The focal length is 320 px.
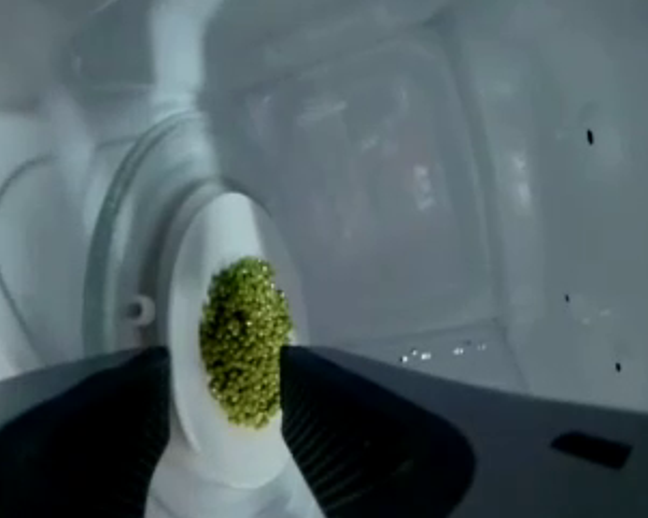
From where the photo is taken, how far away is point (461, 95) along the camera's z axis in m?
0.233

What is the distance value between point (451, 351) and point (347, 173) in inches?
7.70

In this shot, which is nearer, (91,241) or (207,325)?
(91,241)

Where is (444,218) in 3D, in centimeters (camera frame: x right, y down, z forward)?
(10.5, -3.3, 28.8)

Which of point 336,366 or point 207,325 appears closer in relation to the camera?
point 336,366

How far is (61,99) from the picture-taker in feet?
0.268

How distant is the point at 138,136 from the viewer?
124mm

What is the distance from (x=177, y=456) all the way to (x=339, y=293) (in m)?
0.231

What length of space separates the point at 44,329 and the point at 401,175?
26.7 cm

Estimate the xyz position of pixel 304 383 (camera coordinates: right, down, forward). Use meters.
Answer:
(-0.004, 0.035, 0.092)

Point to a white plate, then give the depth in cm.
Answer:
(218, 456), 13.8 cm

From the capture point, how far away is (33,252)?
0.077m

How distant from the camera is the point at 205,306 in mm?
145

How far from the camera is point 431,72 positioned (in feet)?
0.756

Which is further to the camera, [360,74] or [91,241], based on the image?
[360,74]

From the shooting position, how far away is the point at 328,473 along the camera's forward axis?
0.272 feet

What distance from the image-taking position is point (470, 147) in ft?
0.837

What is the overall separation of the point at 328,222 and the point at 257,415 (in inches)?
7.25
